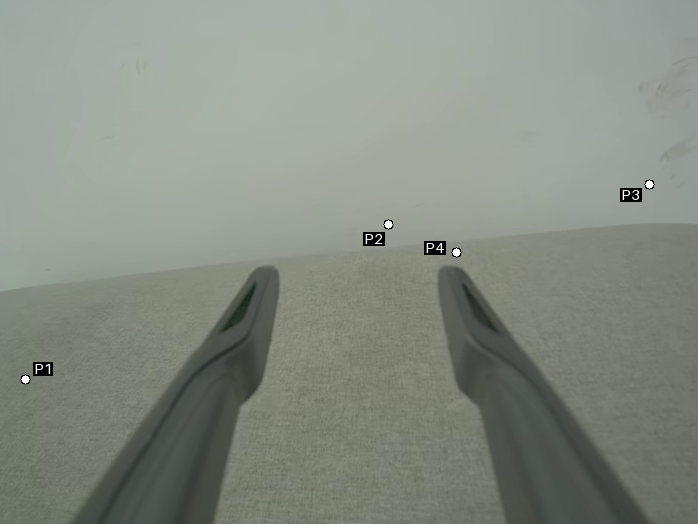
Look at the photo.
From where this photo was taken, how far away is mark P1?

0.350 m.

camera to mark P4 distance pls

0.438 m.

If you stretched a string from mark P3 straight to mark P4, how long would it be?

0.371 m.

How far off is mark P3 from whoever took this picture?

0.581 m.

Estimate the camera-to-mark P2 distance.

0.667 m.

